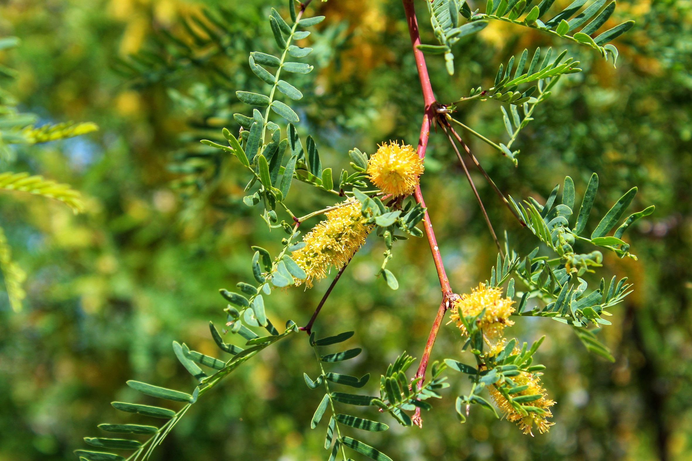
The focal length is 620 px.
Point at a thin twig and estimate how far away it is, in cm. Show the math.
Position in the image: (474, 190)
Edge pixels: (441, 123), (503, 258)
Size in the image = √((503 − 441)² + (258 − 123)²) = 149 px
Real size ≈ 4.4 cm
Depth = focal length × real size / size in the image = 620 × 4.4 / 149 = 18.3 cm
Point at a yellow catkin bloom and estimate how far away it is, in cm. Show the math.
Position in the image: (331, 243)
Edge pixels: (295, 284), (360, 205)
Size in the image = √((360 − 295)² + (284 − 205)²) = 102 px
Real size ≈ 2.8 cm
Depth = focal length × real size / size in the image = 620 × 2.8 / 102 = 17.0 cm
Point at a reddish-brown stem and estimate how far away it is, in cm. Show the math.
Position in the image: (323, 301)
Edge pixels: (305, 330), (349, 260)
Size in the image = √((349 − 305)² + (330 − 260)²) = 83 px
Real size ≈ 2.3 cm
Depth = focal length × real size / size in the image = 620 × 2.3 / 83 = 17.2 cm
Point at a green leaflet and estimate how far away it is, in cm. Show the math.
Position in the image: (159, 392)
Edge pixels: (126, 383), (191, 398)
Size in the image = √((191 − 126)² + (398 − 383)²) = 67 px
Real size ≈ 1.8 cm
Depth = focal length × real size / size in the image = 620 × 1.8 / 67 = 16.7 cm
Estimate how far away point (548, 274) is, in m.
0.171
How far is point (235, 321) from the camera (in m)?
0.162
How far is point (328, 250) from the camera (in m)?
0.168
